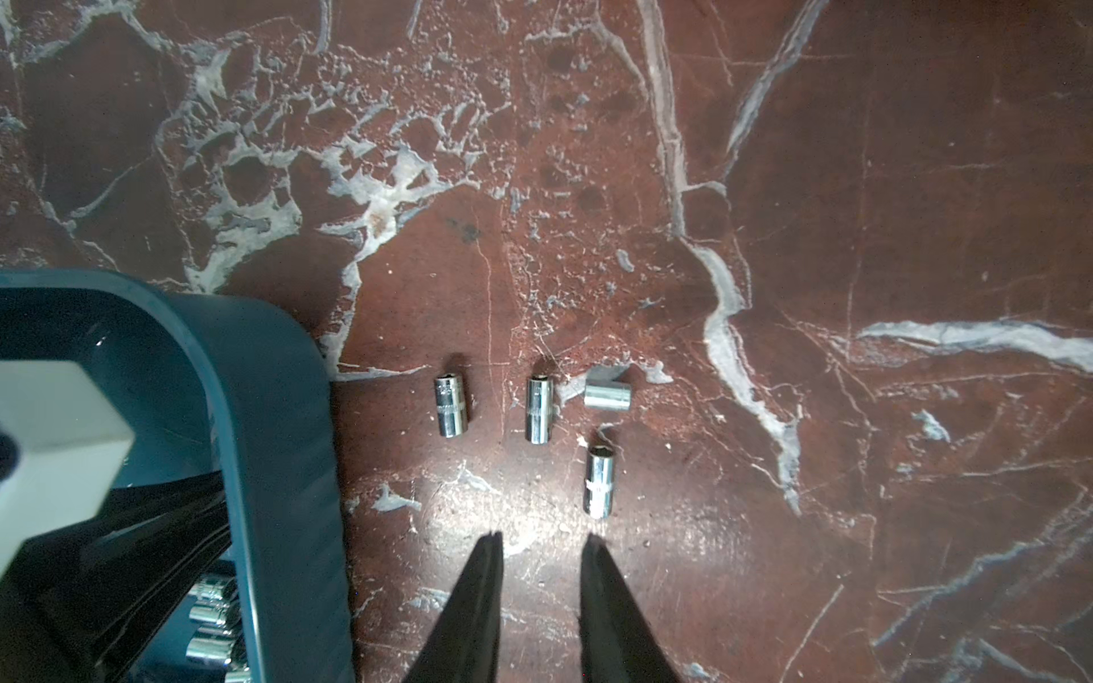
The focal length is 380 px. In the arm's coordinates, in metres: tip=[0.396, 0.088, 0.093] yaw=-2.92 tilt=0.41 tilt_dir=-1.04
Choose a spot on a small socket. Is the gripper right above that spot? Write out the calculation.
Small socket: at (450, 382)
Going straight down, the gripper lands at: (562, 441)
Gap right in the image ≈ -0.049 m
Gap up in the image ≈ 0.025 m
Image right, in the arm's axes = (cos(yaw), sin(yaw)) = (cos(-2.92), sin(-2.92)) = (-0.976, -0.220)
Image up, in the arm's axes = (-sin(yaw), cos(yaw)) = (0.220, -0.976)
Move = gap right · image right + gap up · image up = -0.049 · (-0.976, -0.220) + 0.025 · (0.220, -0.976) = (0.053, -0.014) m
Target = tip + move = (0.396, 0.088) + (0.053, -0.014) = (0.449, 0.074) m
Length of the move = √(0.053² + (-0.014)²) = 0.055 m
Lined up (within 0.02 m)? 0.055 ≥ 0.02, so no
